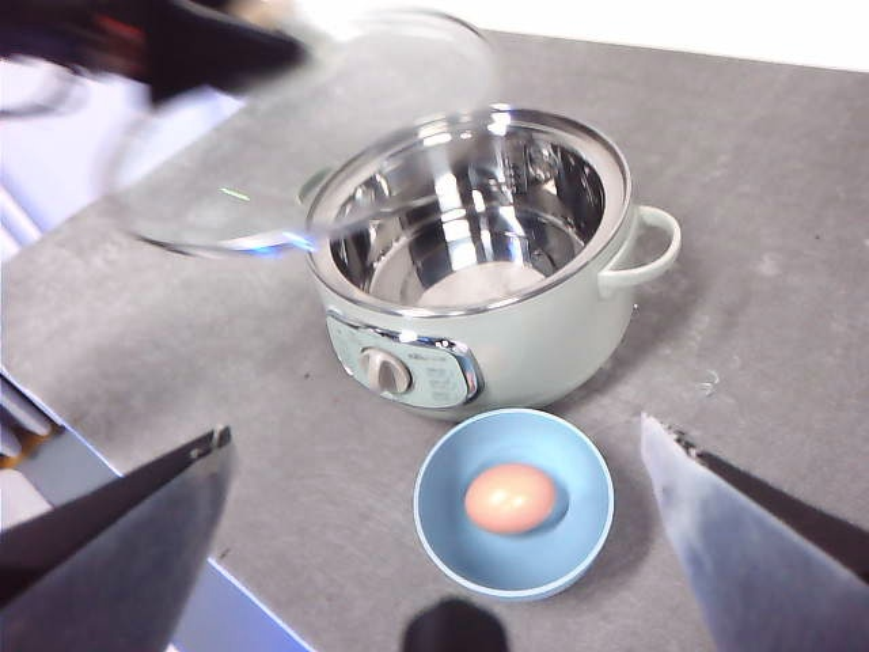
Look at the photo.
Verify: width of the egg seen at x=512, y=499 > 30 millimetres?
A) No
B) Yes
B
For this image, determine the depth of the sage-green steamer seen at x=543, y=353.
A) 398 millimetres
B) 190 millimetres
A
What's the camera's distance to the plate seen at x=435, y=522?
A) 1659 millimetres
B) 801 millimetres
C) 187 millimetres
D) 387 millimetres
D
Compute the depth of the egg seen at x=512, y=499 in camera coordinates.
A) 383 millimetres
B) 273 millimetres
A
